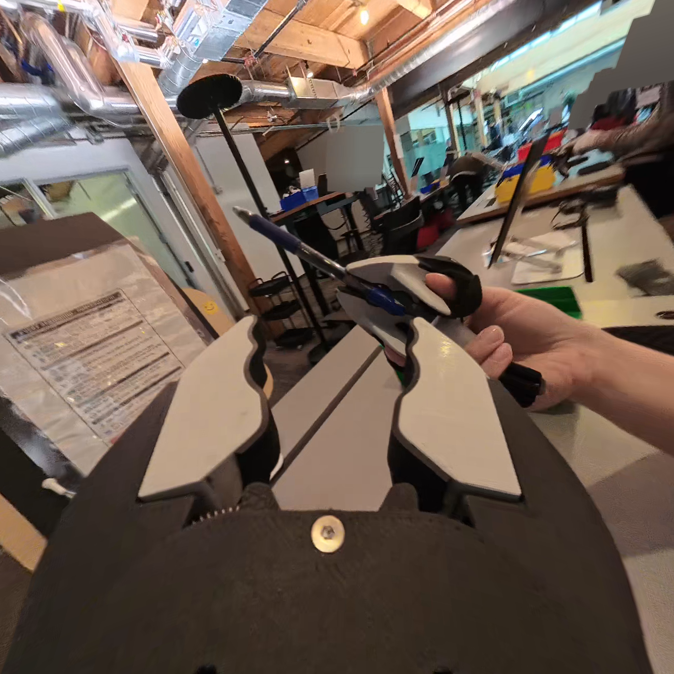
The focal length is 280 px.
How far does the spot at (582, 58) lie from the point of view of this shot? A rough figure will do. The depth is 440 centimeters.
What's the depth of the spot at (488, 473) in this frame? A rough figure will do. 6 centimeters, roughly.
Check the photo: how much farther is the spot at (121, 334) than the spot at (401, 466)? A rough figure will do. The spot at (121, 334) sits 31 centimeters further back.
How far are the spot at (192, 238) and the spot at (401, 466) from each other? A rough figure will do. 521 centimeters or so.
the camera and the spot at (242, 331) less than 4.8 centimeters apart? nope
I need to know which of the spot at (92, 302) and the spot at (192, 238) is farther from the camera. My answer is the spot at (192, 238).
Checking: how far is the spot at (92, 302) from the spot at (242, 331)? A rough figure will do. About 39 centimeters, straight-line.
